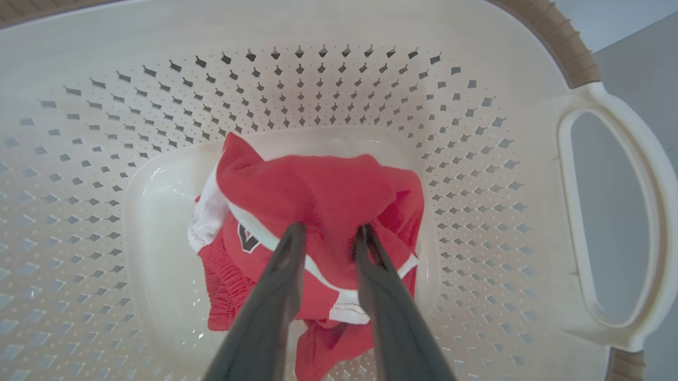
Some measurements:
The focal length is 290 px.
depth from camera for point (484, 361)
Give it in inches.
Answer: 6.4in
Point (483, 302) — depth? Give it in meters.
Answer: 0.175m
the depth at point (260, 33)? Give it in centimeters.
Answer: 12.0cm
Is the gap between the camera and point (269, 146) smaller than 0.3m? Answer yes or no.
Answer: yes
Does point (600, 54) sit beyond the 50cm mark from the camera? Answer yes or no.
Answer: no
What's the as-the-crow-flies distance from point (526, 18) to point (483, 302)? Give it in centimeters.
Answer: 15.2cm
